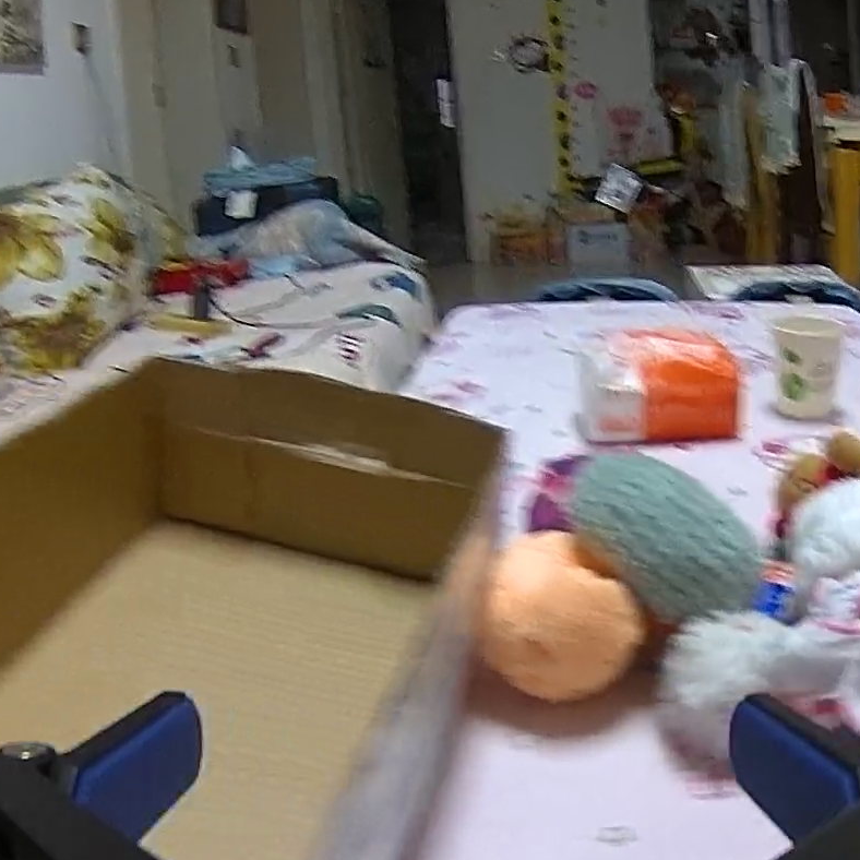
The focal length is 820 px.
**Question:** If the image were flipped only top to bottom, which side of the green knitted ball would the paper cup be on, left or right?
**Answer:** right

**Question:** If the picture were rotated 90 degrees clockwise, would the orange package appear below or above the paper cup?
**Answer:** above

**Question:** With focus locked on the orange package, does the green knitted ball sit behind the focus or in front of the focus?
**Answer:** in front of the focus

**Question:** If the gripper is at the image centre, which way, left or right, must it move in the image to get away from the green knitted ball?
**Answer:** left

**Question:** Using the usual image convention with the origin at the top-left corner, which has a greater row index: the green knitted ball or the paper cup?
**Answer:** the green knitted ball

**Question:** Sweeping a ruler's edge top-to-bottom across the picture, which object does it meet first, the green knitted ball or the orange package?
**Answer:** the orange package

